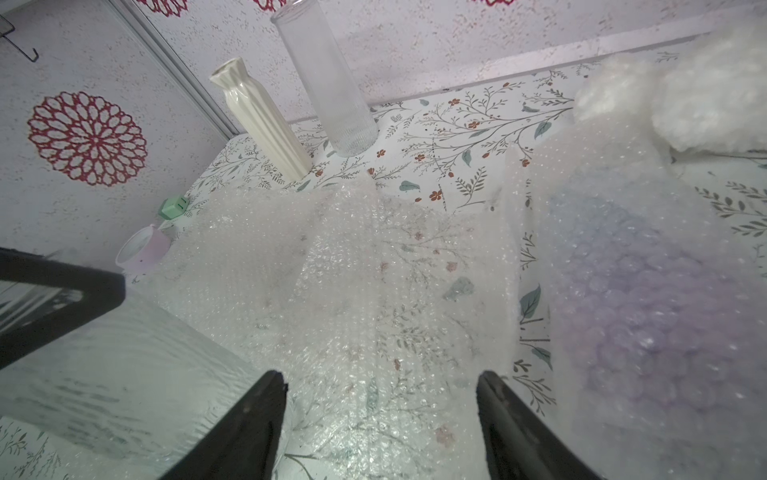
Q1. Is the cream ribbed vase most distant from the right or left edge of the photo?
A1. right

Q2. With the gripper at the image centre, which of its sides is less likely to bump the cream ribbed vase, left or right?
A2. right

